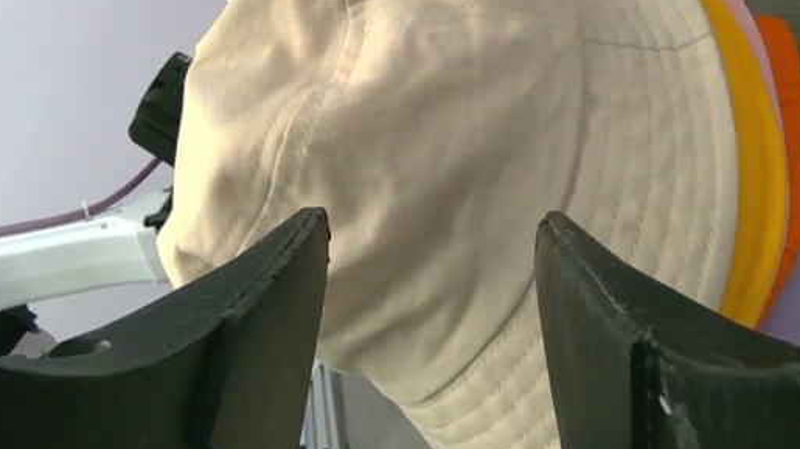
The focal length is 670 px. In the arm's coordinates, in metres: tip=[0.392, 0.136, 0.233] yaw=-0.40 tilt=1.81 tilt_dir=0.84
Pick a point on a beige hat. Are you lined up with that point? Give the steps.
Beige hat: pixel (455, 81)
Where the gripper would land if lowered vertically: below the picture
Gap right in the picture ≈ 0.007 m
Gap up in the picture ≈ 0.076 m
Picture right, in the arm's axes = (cos(yaw), sin(yaw)) = (cos(-0.40), sin(-0.40)) = (0.921, -0.389)
Picture up, in the arm's axes = (-sin(yaw), cos(yaw)) = (0.389, 0.921)
Move = gap right × picture right + gap up × picture up = 0.007 × (0.921, -0.389) + 0.076 × (0.389, 0.921) = (0.036, 0.067) m
Goal = tip + move = (0.392, 0.136) + (0.036, 0.067) = (0.428, 0.203) m
Distance to move = √(0.036² + 0.067²) = 0.076 m
Lined up (within 0.02 m)? 0.076 ≥ 0.02, so no
